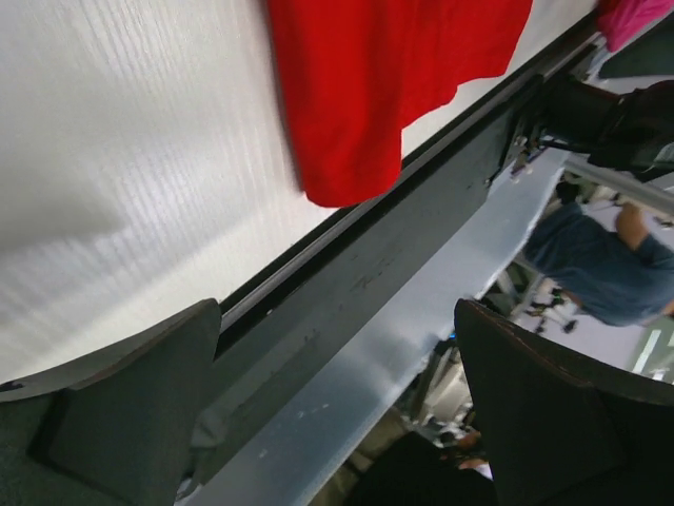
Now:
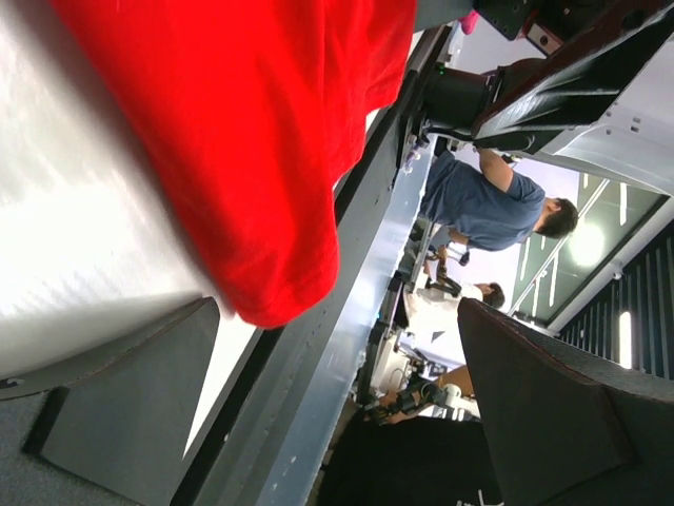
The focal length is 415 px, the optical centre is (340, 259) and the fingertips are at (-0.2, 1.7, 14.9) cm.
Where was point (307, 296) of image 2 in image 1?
[364, 186]
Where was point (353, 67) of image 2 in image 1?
[454, 7]
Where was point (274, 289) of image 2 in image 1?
[337, 165]
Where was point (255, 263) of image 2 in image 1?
[324, 128]
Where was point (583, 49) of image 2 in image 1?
out of view
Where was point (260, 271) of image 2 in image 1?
[328, 139]
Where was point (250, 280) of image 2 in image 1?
[317, 144]
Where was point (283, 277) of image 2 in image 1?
[347, 161]
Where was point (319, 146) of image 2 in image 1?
[402, 50]
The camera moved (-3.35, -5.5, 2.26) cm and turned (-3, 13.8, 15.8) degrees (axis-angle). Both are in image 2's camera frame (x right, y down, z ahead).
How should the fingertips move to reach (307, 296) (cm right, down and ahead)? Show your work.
Same point in image 1: (364, 186)
Lens distortion: small
Without the rotation = (364, 186) rotated by (3, -13.8, -15.8) degrees = (239, 172)
Shift in y = 172 − 296 = -124 px
Pixels from centre = 172 − 259 = -87 px
Depth = (focal length × move down − pixels from centre × move ahead) / shift = (415 × (-5.5) − (-87) × 2.26) / (-124) = (-2282.5 − (-196.62)) / (-124) = -2085.88 / (-124) = 16.8 cm
Right of the camera = (x − centre x) × depth / focal length = (307 − 340) × 16.8 / 415 = -1.3 cm
Down from the camera = (y − centre y) × depth / focal length = (296 − 259) × 16.8 / 415 = 1.5 cm
Offset = (right, down, depth) − fingertips = (-1.3, 1.5, 16.8) − (-0.2, 1.7, 14.9) = (-1.1, -0.2, 1.9) cm
Would the fingertips close on that exact spot? maybe
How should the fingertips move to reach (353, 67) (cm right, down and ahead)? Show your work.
Same point in image 1: (454, 7)
Lens distortion: small
Without the rotation = (454, 7) rotated by (3, -13.8, -15.8) degrees = (278, -27)
Shift in y = -27 − 67 = -94 px
Pixels from centre = -27 − 259 = -286 px
Depth = (focal length × move down − pixels from centre × move ahead) / shift = (415 × (-5.5) − (-286) × 2.26) / (-94) = (-2282.5 − (-646.36)) / (-94) = -1636.14 / (-94) = 17.4 cm
Right of the camera = (x − centre x) × depth / focal length = (353 − 340) × 17.4 / 415 = 0.5 cm
Down from the camera = (y − centre y) × depth / focal length = (67 − 259) × 17.4 / 415 = -8.1 cm
Offset = (right, down, depth) − fingertips = (0.5, -8.1, 17.4) − (-0.2, 1.7, 14.9) = (0.7, -9.8, 2.5) cm
Would the fingertips close on that exact spot? no
